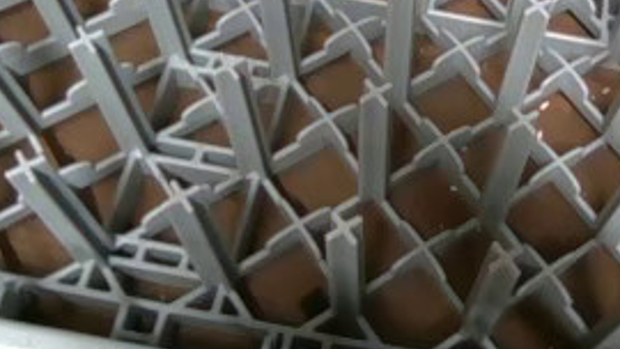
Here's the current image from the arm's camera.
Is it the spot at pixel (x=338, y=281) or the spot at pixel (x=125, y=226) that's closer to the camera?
spot at pixel (x=338, y=281)
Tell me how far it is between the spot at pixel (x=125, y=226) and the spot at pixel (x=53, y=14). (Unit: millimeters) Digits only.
105
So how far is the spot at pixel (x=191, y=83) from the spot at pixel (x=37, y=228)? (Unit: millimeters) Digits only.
93
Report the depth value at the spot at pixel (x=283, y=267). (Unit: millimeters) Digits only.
325
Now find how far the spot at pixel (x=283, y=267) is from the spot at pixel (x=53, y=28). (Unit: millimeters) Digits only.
157
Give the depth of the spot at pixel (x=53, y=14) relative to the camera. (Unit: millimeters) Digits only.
364
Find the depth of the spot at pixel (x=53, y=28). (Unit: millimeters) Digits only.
371
